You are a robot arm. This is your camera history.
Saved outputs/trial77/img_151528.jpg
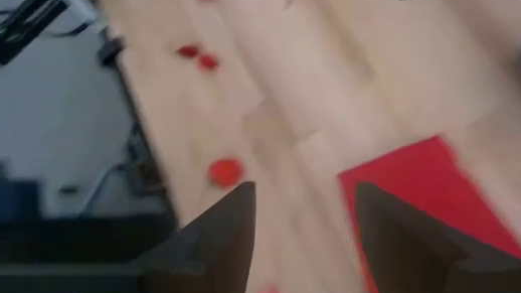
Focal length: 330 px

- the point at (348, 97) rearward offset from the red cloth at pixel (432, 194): 70 mm
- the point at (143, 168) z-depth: 478 mm
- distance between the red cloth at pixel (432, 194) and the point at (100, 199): 1556 mm
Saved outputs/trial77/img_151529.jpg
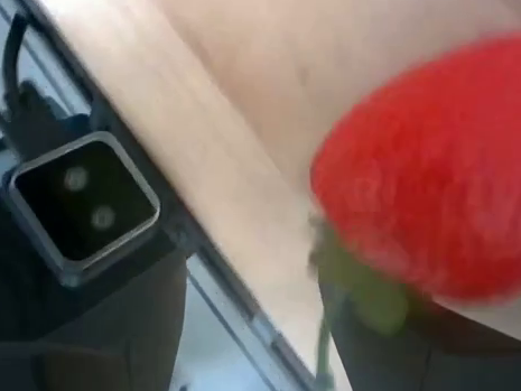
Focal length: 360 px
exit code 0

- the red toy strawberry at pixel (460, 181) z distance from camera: 56 mm
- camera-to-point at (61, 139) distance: 143 mm
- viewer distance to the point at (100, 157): 141 mm
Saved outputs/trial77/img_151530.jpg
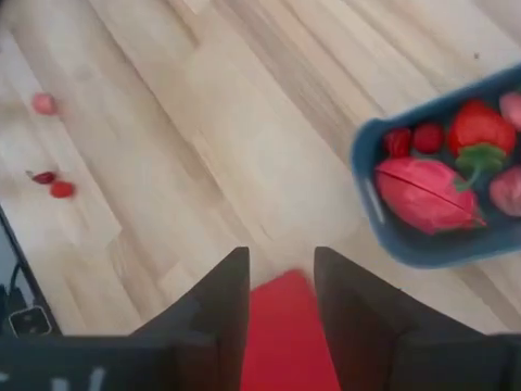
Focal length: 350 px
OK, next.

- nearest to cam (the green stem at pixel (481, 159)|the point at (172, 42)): The green stem at pixel (481, 159)
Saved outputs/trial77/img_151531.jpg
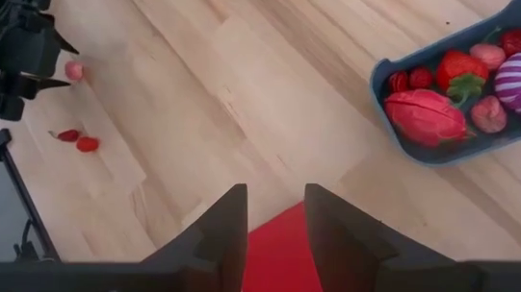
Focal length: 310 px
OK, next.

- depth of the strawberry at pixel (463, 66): 272 mm
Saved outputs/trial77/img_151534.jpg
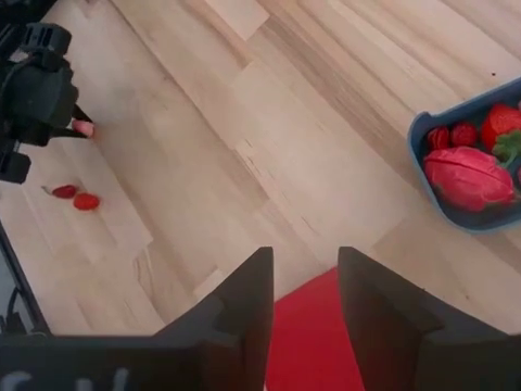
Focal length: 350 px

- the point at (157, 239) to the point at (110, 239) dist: 72 mm
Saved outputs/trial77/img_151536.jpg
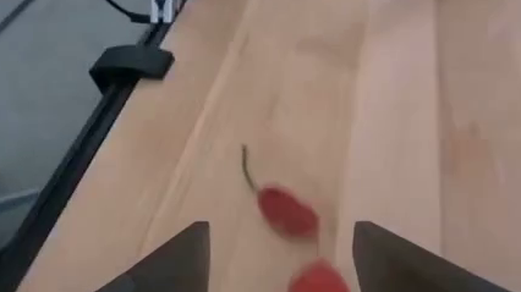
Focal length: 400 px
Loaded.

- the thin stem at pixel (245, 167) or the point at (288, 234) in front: The point at (288, 234)
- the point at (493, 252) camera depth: 169 mm
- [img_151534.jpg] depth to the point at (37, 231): 498 mm
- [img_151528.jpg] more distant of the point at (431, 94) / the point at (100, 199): The point at (100, 199)
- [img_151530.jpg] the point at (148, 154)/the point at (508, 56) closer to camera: The point at (508, 56)
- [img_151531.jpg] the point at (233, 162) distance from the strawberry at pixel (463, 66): 248 mm
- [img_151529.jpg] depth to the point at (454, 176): 56 mm
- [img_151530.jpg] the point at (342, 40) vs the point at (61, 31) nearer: The point at (342, 40)
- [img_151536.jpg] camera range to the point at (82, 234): 205 mm
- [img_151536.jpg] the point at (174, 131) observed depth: 245 mm
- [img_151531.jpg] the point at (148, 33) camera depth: 440 mm
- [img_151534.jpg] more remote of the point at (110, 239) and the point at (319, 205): The point at (110, 239)
